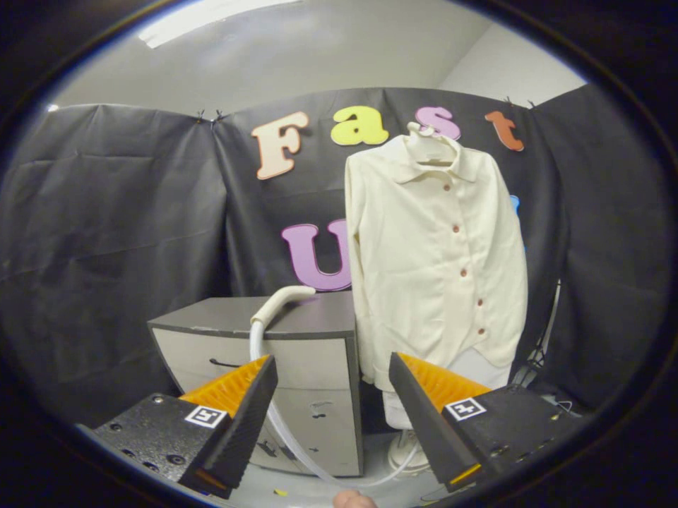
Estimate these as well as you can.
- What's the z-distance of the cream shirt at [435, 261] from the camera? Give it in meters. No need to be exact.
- 0.44 m
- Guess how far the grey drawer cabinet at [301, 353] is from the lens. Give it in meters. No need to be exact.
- 0.40 m
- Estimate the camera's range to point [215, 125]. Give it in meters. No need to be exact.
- 0.91 m
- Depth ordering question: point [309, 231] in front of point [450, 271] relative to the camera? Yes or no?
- no
